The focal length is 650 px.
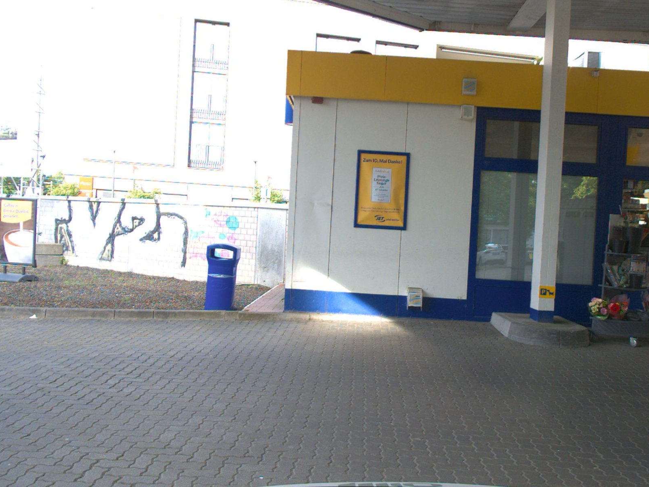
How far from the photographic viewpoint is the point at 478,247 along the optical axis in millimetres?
9212

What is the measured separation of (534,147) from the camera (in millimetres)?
9208

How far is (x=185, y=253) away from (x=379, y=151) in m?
7.74

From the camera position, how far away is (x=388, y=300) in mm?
9278

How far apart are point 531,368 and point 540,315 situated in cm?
169

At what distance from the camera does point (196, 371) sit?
6499mm

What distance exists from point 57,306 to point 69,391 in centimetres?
445

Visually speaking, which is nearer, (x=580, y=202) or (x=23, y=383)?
(x=23, y=383)

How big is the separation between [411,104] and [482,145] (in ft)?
3.77

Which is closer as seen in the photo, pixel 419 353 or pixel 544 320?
pixel 419 353

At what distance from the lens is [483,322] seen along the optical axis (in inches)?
356

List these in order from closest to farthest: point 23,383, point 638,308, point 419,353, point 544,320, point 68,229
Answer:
point 23,383 < point 419,353 < point 544,320 < point 638,308 < point 68,229

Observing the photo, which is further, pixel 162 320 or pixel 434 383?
pixel 162 320

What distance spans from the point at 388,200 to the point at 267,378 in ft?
12.2

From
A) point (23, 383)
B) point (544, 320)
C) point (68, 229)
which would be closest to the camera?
point (23, 383)

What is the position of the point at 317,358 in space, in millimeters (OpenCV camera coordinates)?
(-69, 1171, 6980)

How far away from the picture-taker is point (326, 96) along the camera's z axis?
9.14 m

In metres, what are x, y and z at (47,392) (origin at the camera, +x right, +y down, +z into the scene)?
(-2.38, 1.23, 5.77)

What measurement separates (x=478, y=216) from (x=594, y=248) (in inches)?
68.1

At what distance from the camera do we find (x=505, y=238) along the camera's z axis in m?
9.23

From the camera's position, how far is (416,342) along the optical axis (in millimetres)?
7784

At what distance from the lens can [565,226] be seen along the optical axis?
9167 millimetres

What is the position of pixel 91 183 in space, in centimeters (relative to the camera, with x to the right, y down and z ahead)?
(-1295, -319, 3699)
